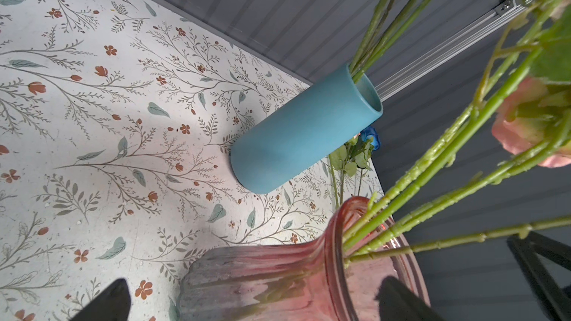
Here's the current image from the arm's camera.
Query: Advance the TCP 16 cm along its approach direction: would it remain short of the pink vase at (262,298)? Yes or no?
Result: No
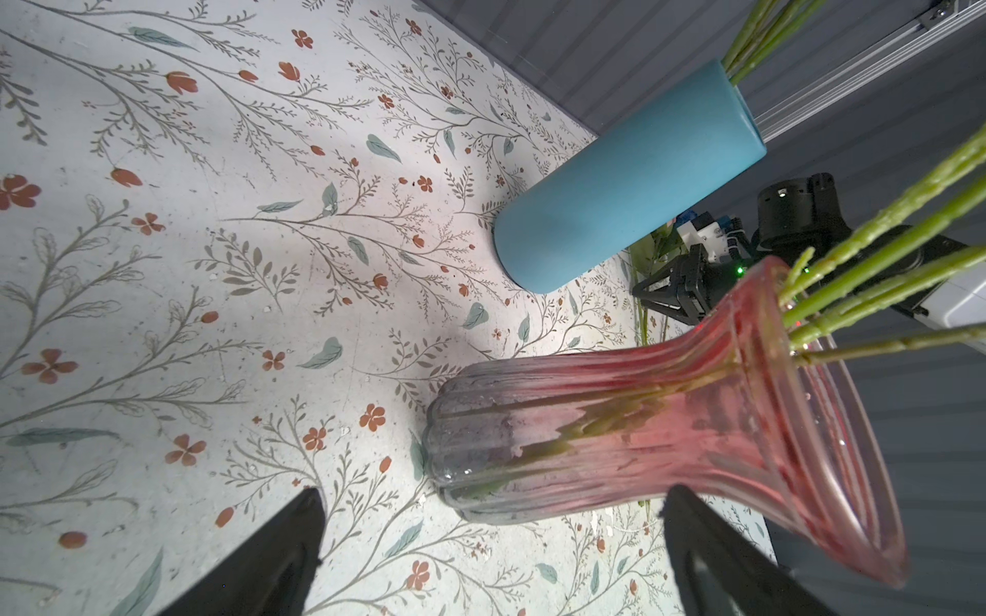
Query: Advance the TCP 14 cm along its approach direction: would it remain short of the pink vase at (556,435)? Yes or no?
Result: No
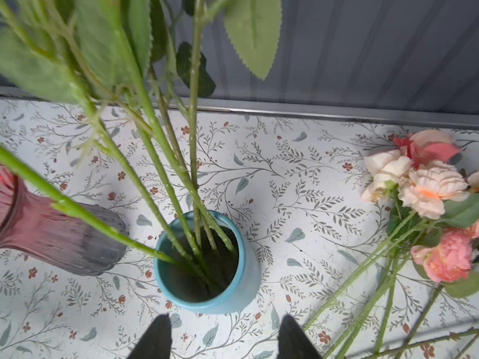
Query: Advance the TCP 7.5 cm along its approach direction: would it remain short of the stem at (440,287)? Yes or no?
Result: Yes
